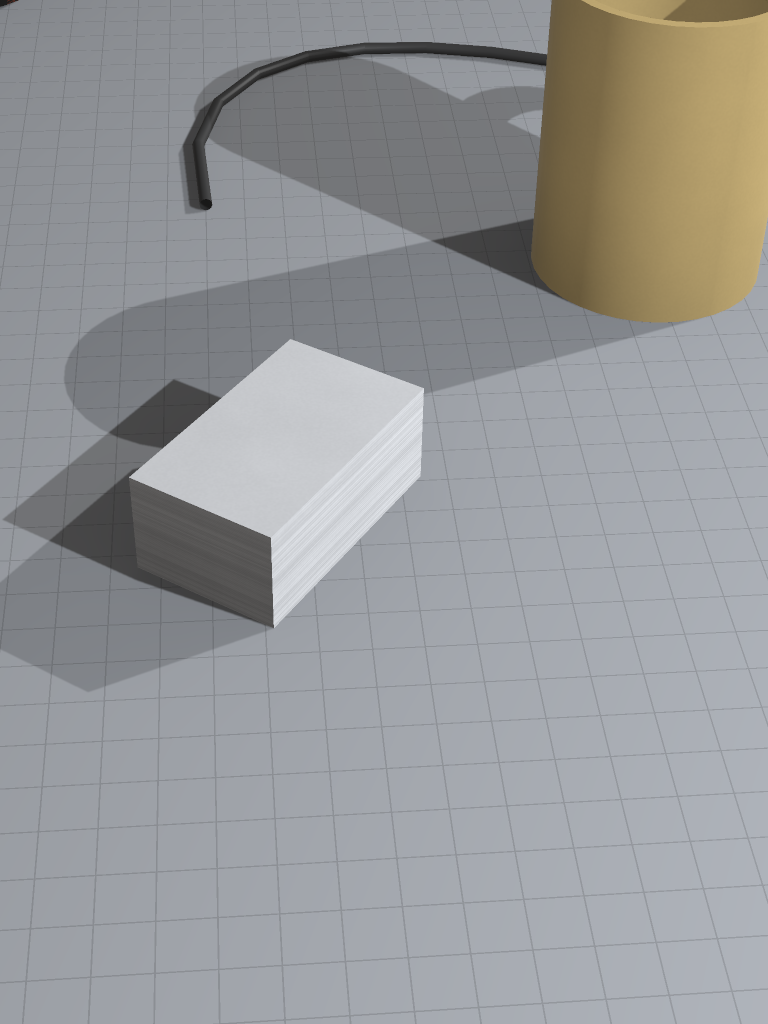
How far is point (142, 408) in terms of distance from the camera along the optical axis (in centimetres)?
46.9

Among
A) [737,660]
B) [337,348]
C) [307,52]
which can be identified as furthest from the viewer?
[307,52]

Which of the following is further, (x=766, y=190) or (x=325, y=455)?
(x=766, y=190)

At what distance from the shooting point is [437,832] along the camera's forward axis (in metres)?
0.360

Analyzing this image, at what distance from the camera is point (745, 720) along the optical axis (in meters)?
0.386

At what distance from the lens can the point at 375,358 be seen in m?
0.489

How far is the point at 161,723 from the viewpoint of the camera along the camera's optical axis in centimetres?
38.2

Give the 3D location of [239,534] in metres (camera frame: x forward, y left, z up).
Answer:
(0.393, 0.032, -0.005)

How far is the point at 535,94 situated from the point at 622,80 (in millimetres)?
155

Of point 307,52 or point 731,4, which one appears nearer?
point 731,4

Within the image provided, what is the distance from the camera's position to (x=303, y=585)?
1.349 feet

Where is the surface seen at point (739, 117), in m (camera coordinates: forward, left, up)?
(0.467, -0.094, 0.104)

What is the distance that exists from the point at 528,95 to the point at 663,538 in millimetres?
235

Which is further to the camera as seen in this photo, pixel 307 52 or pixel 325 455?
pixel 307 52

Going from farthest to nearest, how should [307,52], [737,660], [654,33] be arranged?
[307,52]
[654,33]
[737,660]

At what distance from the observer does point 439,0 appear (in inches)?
26.41

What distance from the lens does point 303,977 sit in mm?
333

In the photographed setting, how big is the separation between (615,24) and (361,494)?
0.141 meters

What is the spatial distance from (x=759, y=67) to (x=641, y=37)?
0.033 m

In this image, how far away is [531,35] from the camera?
64.9 centimetres

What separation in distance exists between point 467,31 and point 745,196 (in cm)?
19.9

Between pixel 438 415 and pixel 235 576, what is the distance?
92 millimetres

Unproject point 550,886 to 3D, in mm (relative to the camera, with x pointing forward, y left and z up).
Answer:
(350, -33, -74)
